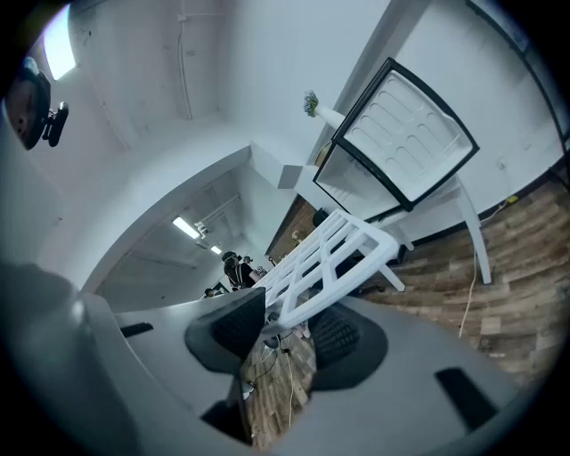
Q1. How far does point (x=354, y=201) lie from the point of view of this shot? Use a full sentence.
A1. Seen from the camera, point (x=354, y=201) lies at a depth of 84.8cm.

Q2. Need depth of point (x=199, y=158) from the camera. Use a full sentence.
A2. The photo places point (x=199, y=158) at a depth of 108.6cm.

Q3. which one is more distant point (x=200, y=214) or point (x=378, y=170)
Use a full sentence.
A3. Of point (x=200, y=214) and point (x=378, y=170), the one with the larger depth is point (x=200, y=214).

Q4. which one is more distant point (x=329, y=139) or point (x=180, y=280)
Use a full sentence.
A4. Between point (x=329, y=139) and point (x=180, y=280), the one lying at greater depth is point (x=180, y=280).

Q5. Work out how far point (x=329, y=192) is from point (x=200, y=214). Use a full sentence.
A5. The distance separating point (x=329, y=192) and point (x=200, y=214) is roughly 290.9cm.

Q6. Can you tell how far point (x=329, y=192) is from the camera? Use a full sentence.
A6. The z-distance from the camera to point (x=329, y=192) is 84.7cm.

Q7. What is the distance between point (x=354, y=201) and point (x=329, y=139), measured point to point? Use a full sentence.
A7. The estimated distance from point (x=329, y=139) to point (x=354, y=201) is 60.5cm.

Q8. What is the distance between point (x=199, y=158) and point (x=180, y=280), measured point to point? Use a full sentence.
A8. Going straight from point (x=199, y=158) to point (x=180, y=280) covers 489.8cm.

